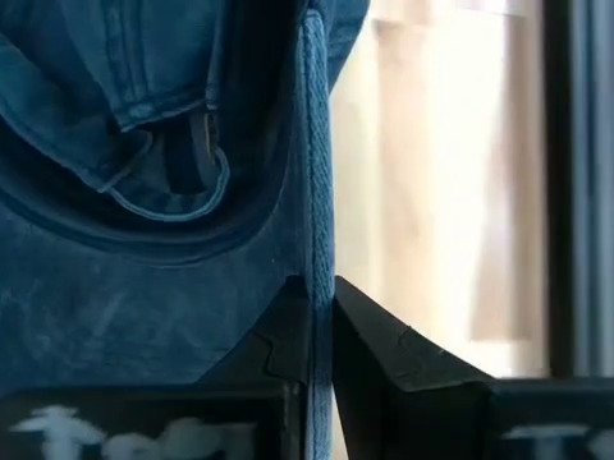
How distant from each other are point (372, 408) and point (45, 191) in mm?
159

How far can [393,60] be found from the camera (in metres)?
0.213

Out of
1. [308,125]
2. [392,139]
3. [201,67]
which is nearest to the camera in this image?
[308,125]

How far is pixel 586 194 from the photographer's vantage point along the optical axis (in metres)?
0.225

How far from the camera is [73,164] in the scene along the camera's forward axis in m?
0.162

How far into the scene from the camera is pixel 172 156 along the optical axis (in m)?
0.171

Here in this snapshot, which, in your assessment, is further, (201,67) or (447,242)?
(447,242)

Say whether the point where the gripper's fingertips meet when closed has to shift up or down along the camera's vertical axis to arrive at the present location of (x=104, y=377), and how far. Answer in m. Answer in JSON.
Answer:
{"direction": "down", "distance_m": 0.046}

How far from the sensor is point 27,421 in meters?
0.033

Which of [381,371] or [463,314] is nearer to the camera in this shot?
[381,371]

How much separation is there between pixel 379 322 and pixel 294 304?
0.058 feet

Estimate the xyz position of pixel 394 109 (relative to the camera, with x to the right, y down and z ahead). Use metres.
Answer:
(0.044, -0.061, 0.213)

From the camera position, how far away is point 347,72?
0.206 metres

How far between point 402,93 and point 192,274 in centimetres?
13.7

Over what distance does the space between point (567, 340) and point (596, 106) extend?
0.416 feet

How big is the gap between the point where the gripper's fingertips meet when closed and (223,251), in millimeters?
77

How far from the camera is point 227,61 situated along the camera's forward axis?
153mm

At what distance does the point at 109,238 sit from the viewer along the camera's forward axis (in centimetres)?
17.6

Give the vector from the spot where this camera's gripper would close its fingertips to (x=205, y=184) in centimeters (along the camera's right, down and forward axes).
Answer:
(-4.7, -3.8, 6.2)

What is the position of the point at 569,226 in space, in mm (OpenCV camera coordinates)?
(141, -2, 230)

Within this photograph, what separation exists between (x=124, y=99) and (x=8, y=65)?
41 millimetres

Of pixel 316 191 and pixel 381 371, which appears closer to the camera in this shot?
pixel 381 371

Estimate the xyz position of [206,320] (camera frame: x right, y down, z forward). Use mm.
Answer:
(-44, 39, 179)

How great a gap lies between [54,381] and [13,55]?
0.132 metres

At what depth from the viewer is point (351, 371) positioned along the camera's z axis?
0.080 meters

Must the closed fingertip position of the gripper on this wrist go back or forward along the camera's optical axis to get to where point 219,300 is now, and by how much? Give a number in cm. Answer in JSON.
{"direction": "forward", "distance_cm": 6.8}

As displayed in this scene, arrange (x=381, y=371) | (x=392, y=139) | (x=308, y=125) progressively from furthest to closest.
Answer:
(x=392, y=139)
(x=308, y=125)
(x=381, y=371)
